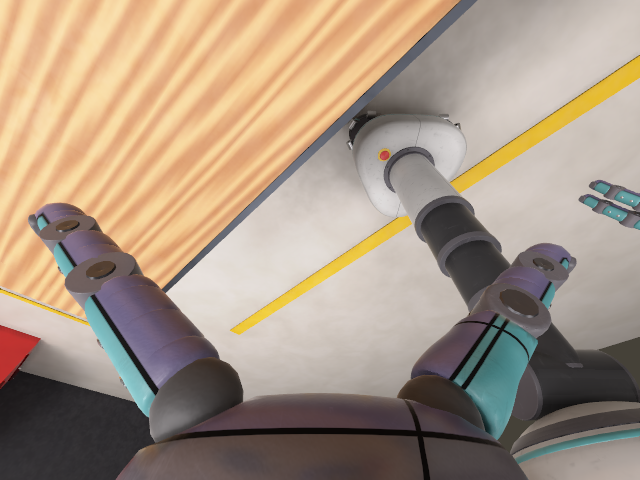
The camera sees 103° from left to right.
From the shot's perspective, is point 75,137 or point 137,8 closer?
point 137,8

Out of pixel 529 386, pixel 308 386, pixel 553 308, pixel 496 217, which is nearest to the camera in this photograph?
pixel 529 386

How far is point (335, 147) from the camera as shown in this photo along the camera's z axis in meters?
1.161

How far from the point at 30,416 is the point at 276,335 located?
241.4cm

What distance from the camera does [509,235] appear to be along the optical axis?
1.493m

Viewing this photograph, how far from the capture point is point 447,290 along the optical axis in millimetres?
1789

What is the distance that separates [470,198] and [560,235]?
2.209ft

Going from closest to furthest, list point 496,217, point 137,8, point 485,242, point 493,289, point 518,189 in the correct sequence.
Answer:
1. point 493,289
2. point 137,8
3. point 485,242
4. point 518,189
5. point 496,217

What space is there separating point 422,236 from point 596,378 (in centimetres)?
43.5

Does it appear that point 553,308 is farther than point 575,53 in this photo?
Yes

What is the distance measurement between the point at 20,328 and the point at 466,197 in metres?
3.302

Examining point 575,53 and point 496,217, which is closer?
point 575,53

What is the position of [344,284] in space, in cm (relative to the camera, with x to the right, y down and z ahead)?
(16.7, 30.2, 173.4)

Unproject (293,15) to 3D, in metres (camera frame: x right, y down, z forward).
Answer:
(-0.025, -0.212, 0.241)

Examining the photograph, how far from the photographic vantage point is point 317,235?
1.472 m

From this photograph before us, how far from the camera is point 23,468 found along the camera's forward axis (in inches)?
84.26

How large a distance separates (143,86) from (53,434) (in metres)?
3.647

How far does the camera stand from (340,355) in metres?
2.328

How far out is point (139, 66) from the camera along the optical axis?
0.264m

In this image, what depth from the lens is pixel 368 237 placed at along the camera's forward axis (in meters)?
1.478

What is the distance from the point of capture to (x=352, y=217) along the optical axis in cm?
139.8

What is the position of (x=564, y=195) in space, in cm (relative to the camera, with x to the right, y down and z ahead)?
(127.8, -23.3, 133.4)

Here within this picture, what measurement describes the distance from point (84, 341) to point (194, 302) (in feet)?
3.825
